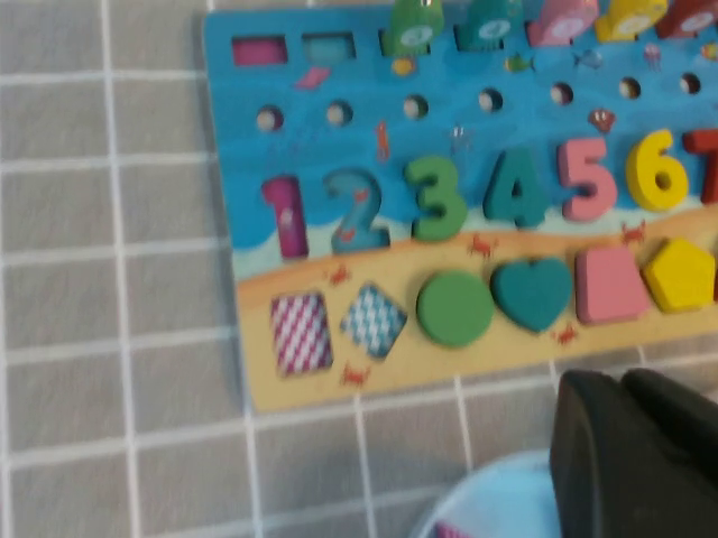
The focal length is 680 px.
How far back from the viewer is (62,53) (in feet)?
1.01

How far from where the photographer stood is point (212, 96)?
1.020 ft

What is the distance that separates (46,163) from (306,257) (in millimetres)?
118

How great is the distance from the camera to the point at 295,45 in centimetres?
32.4

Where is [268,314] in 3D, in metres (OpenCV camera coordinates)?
(-0.040, 0.017, 0.296)

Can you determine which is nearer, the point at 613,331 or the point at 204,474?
the point at 204,474

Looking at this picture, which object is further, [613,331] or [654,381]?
[613,331]

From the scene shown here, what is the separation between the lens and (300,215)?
12.16 inches

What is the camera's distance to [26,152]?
296mm

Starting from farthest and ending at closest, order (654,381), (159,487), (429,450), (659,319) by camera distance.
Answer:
(659,319) → (429,450) → (159,487) → (654,381)

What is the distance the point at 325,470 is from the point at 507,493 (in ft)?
0.27

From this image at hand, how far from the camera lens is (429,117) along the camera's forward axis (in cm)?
33.0

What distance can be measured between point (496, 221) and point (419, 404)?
93 millimetres

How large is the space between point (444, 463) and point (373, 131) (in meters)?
0.16

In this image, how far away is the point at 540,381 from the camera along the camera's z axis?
318mm

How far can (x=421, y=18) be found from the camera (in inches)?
12.04

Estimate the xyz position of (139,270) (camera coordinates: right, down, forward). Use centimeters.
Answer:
(-9.5, -0.2, 29.4)

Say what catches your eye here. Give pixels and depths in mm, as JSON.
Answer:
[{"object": "teal heart", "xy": [534, 295], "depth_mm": 313}, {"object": "board", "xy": [325, 146], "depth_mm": 316}, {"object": "green circle", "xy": [453, 308], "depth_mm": 305}]
